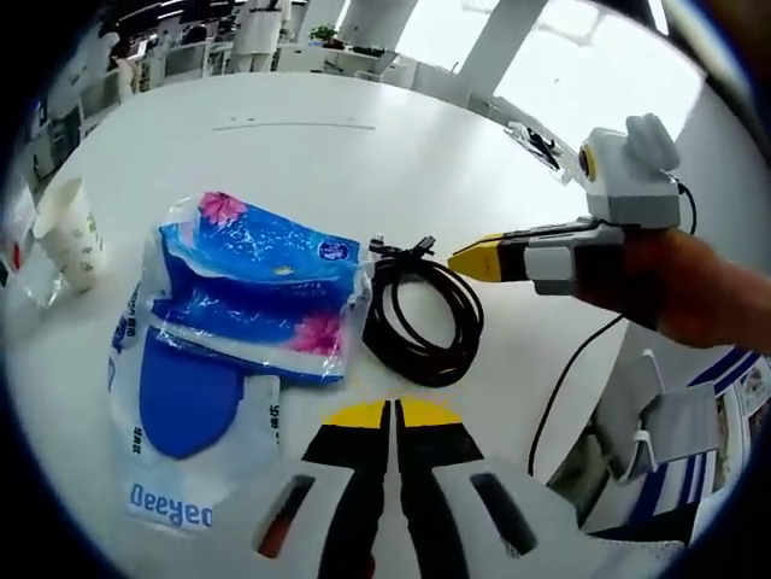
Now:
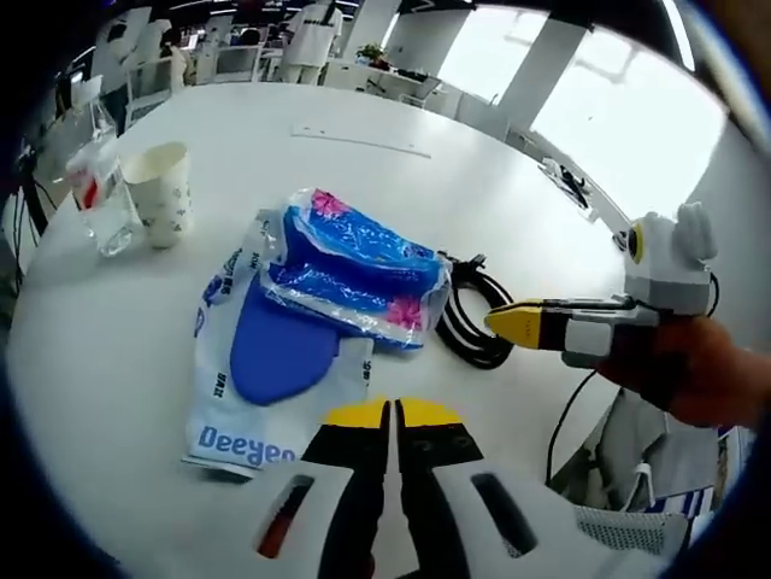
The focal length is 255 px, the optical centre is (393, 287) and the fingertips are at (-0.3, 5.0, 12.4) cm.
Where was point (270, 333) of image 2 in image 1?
[172, 379]
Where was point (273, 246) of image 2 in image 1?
[157, 277]
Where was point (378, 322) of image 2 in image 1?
[283, 353]
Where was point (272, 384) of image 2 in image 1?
[180, 438]
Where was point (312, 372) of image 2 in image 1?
[219, 420]
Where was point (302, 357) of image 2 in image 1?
[207, 404]
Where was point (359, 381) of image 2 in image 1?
[267, 430]
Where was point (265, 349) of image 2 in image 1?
[168, 399]
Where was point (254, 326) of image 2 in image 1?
[156, 373]
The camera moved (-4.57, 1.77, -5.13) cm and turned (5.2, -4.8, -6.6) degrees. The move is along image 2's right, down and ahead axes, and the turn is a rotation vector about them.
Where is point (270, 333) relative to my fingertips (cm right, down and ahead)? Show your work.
Same point in image 1: (172, 379)
Lens distortion: too large to triangulate
Estimated depth ~ 15.5 cm
Right of the camera ~ -8.3 cm
Down from the camera ~ 3.1 cm
Offset = (right, down, depth) - fingertips = (-8.3, 3.1, 15.5) - (-0.3, 5.0, 12.4) = (-8.0, -1.9, 3.1) cm
Would closing now pinch that exact spot? no
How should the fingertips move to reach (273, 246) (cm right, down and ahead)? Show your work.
Same point in image 1: (157, 277)
Lens distortion: too large to triangulate
Estimated depth ~ 16.1 cm
Right of the camera ~ -8.3 cm
Down from the camera ~ -2.9 cm
Offset = (right, down, depth) - fingertips = (-8.3, -2.9, 16.1) - (-0.3, 5.0, 12.4) = (-8.0, -7.9, 3.7) cm
Would closing now pinch that exact spot? no
